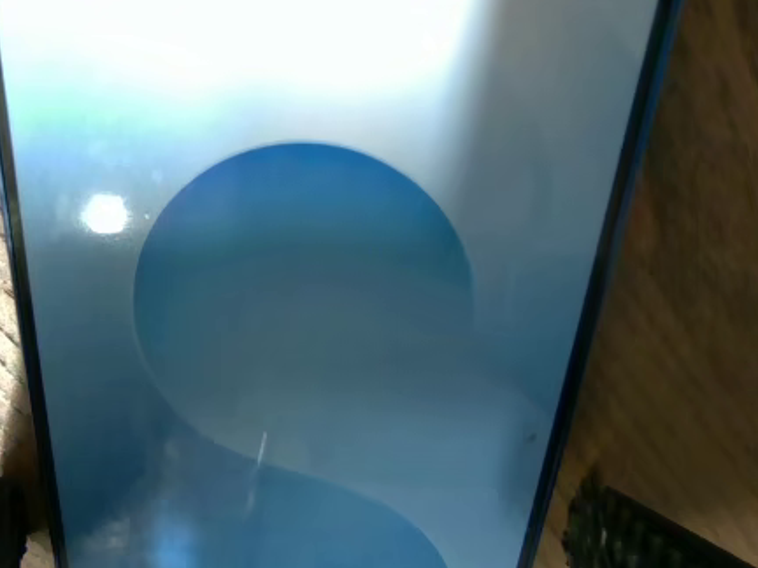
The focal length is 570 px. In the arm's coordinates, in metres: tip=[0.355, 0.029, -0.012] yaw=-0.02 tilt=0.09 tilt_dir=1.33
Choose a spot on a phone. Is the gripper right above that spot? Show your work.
Phone: pixel (316, 172)
Going straight down, the gripper lands at: (297, 511)
Gap right in the picture ≈ 0.002 m
Gap up in the picture ≈ 0.056 m
Picture right, in the arm's axes = (cos(yaw), sin(yaw)) = (cos(-0.02), sin(-0.02)) = (1.000, -0.020)
Picture up, in the arm's axes = (-sin(yaw), cos(yaw)) = (0.020, 1.000)
Move = gap right × picture right + gap up × picture up = 0.002 × (1.000, -0.020) + 0.056 × (0.020, 1.000) = (0.003, 0.056) m
Target = tip + move = (0.355, 0.029) + (0.003, 0.056) = (0.358, 0.085) m
Length of the move = √(0.003² + 0.056²) = 0.056 m
Lined up (within 0.02 m)? 0.056 ≥ 0.02, so no
